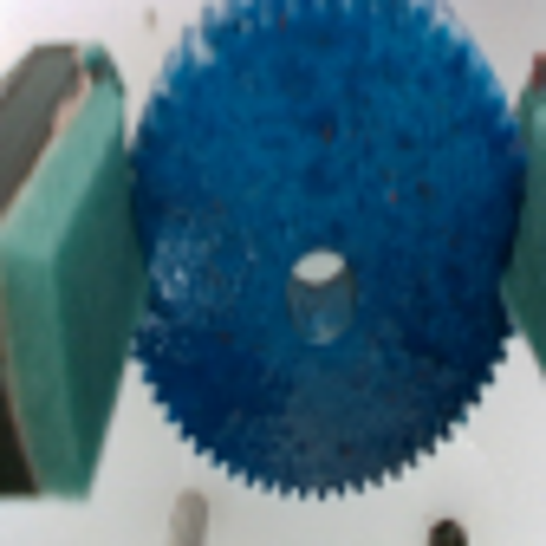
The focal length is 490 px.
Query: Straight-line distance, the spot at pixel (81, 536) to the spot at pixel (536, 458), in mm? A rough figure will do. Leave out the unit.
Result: 292
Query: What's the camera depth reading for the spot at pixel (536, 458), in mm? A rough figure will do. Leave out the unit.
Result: 296
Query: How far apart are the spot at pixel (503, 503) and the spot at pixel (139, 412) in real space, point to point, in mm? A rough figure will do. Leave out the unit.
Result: 245
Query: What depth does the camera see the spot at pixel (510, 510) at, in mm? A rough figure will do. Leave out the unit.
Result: 301
